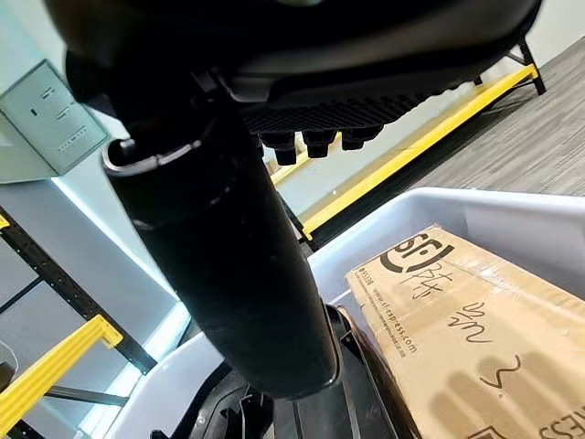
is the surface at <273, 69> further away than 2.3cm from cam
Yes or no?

Yes

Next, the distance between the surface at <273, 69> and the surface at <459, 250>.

30.7cm

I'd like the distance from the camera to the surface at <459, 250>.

29.2cm

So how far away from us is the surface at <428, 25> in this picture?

4.2cm

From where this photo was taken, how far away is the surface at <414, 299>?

27.1cm

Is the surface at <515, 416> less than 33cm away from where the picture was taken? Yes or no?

Yes

